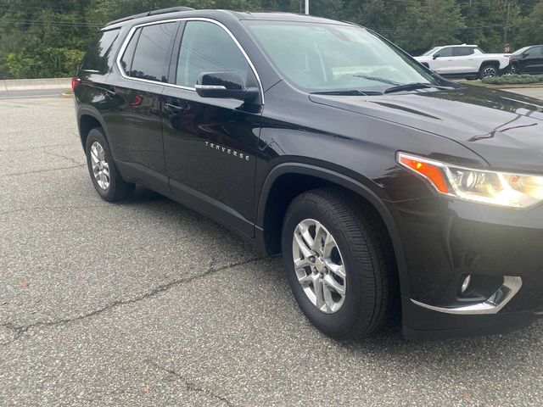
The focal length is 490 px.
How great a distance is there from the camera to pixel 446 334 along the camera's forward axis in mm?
2273

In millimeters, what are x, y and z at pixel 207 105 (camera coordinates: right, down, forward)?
(-432, -661, 3336)

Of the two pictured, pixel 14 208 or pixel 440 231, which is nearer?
pixel 440 231

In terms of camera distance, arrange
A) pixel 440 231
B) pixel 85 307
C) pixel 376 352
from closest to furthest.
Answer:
pixel 440 231, pixel 376 352, pixel 85 307

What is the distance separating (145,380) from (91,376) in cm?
27

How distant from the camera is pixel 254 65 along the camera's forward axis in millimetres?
3076

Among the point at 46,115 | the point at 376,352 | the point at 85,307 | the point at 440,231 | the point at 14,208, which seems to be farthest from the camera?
the point at 46,115

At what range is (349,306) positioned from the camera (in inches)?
97.7

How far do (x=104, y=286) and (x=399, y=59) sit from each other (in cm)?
271

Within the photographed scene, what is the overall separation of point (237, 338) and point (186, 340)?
0.94ft

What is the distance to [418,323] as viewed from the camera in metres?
2.28

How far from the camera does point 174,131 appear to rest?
12.2 feet

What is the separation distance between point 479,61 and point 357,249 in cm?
2485

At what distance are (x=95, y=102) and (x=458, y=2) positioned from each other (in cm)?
5675

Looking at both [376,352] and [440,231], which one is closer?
[440,231]

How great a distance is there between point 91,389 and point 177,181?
1.86 metres

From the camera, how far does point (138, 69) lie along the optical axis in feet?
14.2

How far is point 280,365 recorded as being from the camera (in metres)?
2.51

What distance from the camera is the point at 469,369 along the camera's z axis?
2.46 meters

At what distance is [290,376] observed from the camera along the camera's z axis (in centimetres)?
241

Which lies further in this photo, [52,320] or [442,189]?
[52,320]

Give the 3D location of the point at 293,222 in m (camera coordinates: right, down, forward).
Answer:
(0.13, 0.11, 2.79)

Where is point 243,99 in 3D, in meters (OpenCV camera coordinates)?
(-0.17, -0.63, 3.01)
